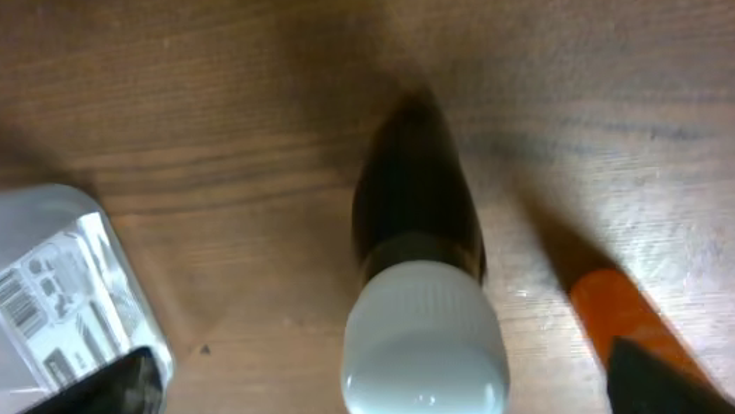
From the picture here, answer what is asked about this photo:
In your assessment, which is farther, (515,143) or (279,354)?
(279,354)

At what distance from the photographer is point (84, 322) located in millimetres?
164

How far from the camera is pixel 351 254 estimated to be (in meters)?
0.20

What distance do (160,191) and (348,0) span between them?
4.33 inches

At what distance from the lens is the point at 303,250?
19.8 centimetres

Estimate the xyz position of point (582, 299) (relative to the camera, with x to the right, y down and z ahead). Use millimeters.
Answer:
(88, 38, 185)

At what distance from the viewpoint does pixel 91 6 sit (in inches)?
6.45

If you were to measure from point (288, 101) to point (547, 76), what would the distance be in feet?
0.31

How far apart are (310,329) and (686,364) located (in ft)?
0.48

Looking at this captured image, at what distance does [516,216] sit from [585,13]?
0.252ft

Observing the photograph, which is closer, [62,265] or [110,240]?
[62,265]

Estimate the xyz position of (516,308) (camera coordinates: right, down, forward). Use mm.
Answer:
(66, 44, 201)

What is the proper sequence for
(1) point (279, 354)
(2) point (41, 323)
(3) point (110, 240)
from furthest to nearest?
(1) point (279, 354) > (3) point (110, 240) > (2) point (41, 323)

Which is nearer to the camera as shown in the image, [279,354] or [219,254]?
[219,254]

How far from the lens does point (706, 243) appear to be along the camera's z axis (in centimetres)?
18.0

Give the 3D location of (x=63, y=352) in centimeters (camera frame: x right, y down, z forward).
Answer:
(-10.3, 4.9, 15.2)

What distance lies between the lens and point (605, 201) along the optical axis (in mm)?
177

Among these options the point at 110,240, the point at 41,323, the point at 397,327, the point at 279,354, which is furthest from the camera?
the point at 279,354

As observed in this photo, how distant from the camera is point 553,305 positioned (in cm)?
19.9

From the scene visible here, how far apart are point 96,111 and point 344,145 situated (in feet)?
0.33

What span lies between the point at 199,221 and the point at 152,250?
3.0 centimetres

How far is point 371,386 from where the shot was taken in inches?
2.97

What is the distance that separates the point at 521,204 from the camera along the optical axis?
0.592ft
